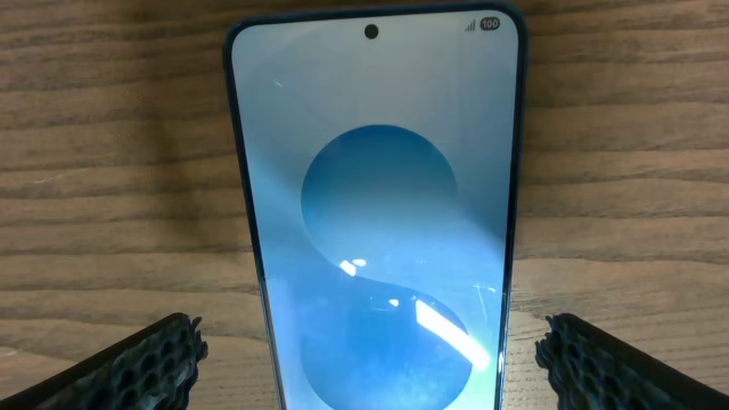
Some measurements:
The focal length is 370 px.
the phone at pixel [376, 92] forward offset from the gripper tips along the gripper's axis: 1.0 inches.
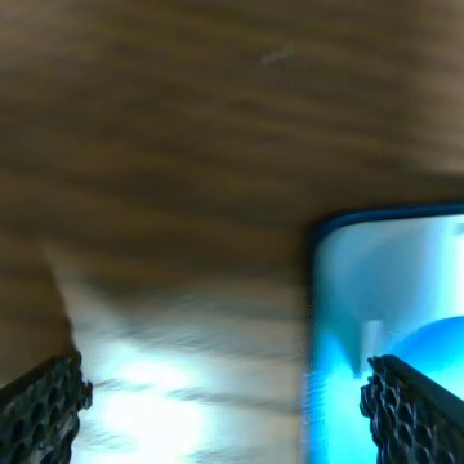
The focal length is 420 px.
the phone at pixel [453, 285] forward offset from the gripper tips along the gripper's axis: 0.7 inches.
